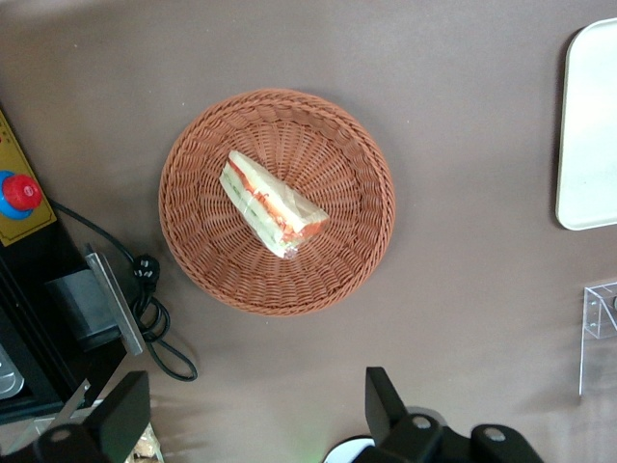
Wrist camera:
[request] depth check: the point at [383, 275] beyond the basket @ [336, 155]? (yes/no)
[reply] Yes
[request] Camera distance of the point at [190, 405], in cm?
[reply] 62.4 centimetres
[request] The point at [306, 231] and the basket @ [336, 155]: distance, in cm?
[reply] 10.9 centimetres
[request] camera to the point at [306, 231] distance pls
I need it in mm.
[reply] 437 millimetres
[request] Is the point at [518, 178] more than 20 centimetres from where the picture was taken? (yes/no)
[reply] Yes
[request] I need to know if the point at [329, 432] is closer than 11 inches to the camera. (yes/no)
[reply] No
